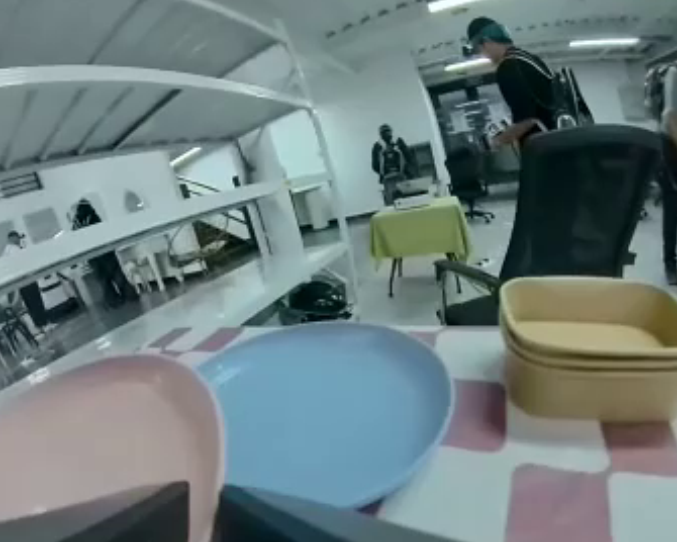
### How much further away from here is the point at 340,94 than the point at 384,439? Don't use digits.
Four hundred seventy-seven centimetres

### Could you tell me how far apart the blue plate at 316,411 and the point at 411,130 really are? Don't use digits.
Five hundred thirty-six centimetres

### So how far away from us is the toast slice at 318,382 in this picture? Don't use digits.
No toast slice in view

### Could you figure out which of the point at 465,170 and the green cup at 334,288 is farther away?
Not in this picture

